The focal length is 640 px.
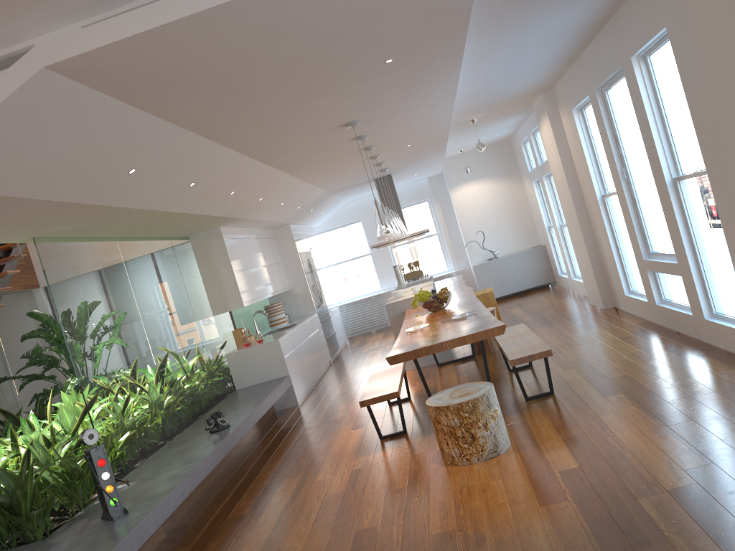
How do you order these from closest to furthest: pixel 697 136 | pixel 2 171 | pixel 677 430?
1. pixel 2 171
2. pixel 677 430
3. pixel 697 136

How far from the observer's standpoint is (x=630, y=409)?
4139 millimetres

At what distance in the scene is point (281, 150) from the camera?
545cm

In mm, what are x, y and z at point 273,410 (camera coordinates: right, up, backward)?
(-1100, -1576, -7415)

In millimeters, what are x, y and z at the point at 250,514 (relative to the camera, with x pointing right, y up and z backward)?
(-787, -1615, -4295)

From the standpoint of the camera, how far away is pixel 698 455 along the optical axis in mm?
3214

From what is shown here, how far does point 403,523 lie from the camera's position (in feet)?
11.4

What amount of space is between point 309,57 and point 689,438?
2.88 meters

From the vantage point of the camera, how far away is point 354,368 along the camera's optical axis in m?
8.83

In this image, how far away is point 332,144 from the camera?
5.89 meters

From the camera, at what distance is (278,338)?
7.54 m

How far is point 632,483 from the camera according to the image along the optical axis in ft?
10.3

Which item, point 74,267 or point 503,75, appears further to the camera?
point 503,75

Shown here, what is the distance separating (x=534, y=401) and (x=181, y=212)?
10.9 feet

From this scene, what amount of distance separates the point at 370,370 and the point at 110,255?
383cm

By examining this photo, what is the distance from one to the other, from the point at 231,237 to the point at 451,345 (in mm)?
4033

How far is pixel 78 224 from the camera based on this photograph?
463 centimetres

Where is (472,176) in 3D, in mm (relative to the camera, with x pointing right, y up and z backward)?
(1912, 1794, -11574)

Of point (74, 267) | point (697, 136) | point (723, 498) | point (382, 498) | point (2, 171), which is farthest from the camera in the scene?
point (74, 267)

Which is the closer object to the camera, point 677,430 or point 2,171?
point 2,171

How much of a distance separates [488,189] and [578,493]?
349 inches

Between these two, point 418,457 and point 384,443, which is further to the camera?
point 384,443

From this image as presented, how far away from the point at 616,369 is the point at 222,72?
378 cm
